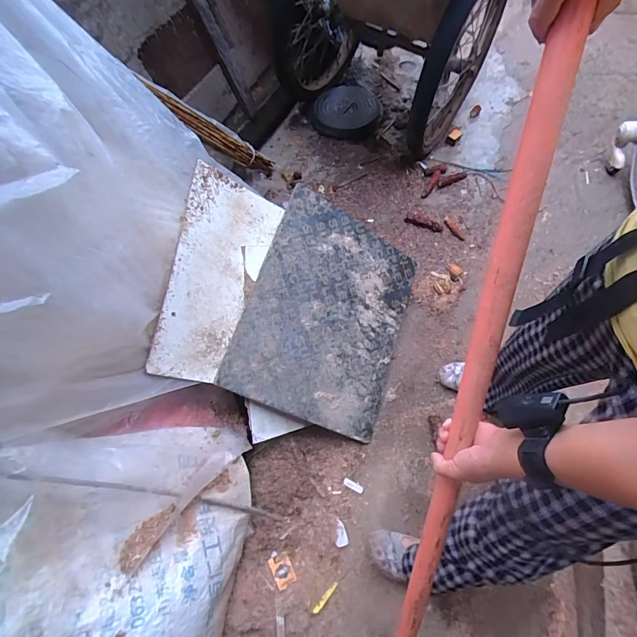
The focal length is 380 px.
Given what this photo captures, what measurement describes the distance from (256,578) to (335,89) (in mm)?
1838

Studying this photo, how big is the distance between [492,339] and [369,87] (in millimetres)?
1680

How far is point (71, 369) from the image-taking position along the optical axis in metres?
0.641

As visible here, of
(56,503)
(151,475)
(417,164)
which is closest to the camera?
(56,503)

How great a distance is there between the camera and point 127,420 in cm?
78.2

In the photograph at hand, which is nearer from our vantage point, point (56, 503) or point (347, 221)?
point (56, 503)

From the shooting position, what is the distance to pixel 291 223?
1.042 meters

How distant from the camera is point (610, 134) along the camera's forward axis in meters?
1.569

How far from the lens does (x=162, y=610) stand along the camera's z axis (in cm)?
62.5

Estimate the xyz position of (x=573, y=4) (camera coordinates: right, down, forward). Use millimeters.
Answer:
(228, -280, 343)

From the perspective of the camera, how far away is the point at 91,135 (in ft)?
2.195

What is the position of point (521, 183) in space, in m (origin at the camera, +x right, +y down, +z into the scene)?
(0.210, -0.140, 0.398)

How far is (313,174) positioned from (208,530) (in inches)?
51.57

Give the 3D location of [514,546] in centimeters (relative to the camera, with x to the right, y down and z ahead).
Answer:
(30.8, 35.8, 60.2)

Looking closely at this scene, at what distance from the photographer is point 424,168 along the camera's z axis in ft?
5.127

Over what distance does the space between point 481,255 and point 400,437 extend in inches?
28.27

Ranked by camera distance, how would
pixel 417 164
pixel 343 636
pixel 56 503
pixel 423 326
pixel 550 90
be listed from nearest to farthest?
pixel 550 90 < pixel 56 503 < pixel 343 636 < pixel 423 326 < pixel 417 164

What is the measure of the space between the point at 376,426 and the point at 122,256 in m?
0.774

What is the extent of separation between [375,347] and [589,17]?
87.0 cm

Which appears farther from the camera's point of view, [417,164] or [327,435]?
[417,164]

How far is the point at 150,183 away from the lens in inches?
31.76

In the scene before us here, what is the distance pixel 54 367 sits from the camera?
0.614 metres
